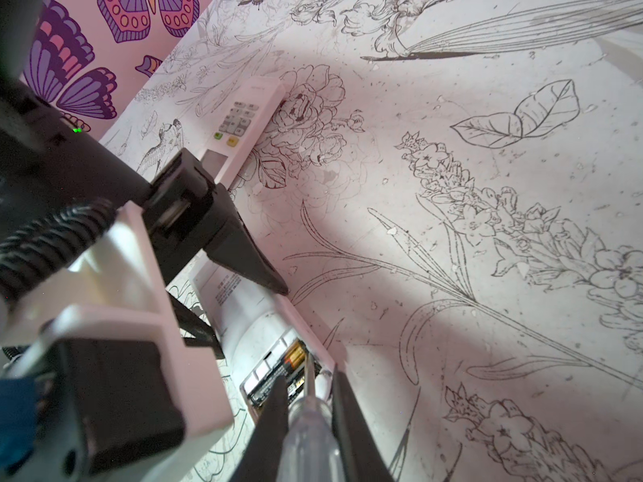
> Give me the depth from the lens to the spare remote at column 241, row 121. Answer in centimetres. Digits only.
26.2
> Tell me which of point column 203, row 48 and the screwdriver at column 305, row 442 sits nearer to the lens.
screwdriver at column 305, row 442
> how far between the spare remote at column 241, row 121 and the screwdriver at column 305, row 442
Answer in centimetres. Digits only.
26.1
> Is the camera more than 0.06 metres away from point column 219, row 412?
Yes.
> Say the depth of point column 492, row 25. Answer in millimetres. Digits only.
203
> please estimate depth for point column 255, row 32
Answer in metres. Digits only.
0.352
